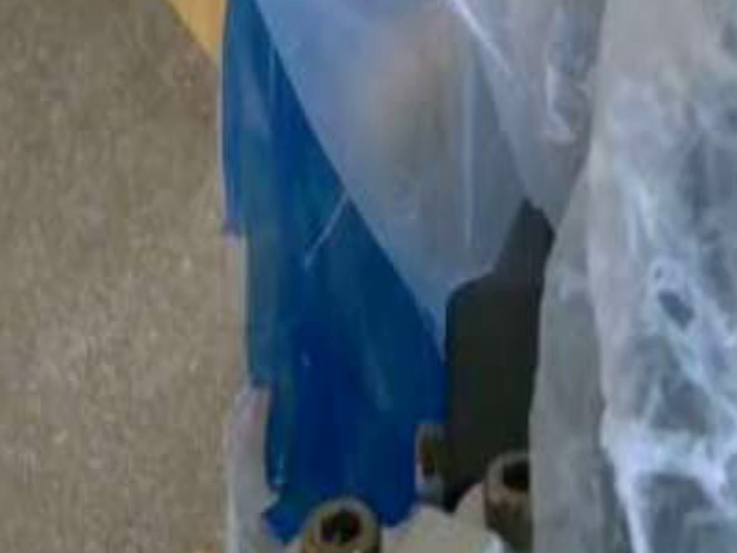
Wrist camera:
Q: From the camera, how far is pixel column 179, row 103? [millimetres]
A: 508 millimetres.
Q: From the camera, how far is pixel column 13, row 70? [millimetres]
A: 497 millimetres.
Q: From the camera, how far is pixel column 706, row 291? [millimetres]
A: 89 millimetres.
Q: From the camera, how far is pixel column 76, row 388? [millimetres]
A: 458 millimetres.
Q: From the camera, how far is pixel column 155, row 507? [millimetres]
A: 449 millimetres.
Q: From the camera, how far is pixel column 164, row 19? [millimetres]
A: 520 millimetres.
